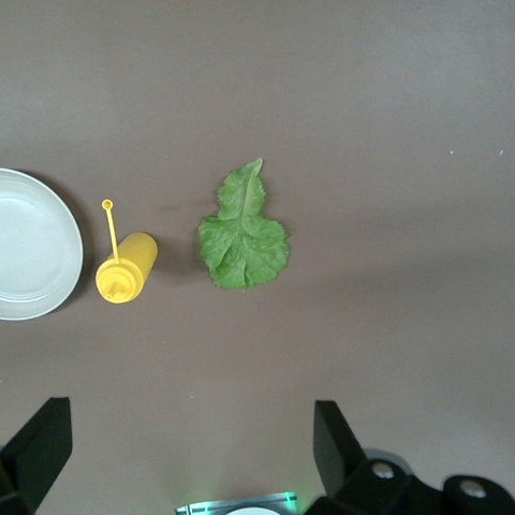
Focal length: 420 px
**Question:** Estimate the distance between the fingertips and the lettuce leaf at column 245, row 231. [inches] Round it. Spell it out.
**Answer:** fifteen inches

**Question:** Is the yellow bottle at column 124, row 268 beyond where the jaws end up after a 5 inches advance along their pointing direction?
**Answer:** yes

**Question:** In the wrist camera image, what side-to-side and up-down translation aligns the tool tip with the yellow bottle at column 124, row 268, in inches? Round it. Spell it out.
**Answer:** left by three inches, then up by one inch

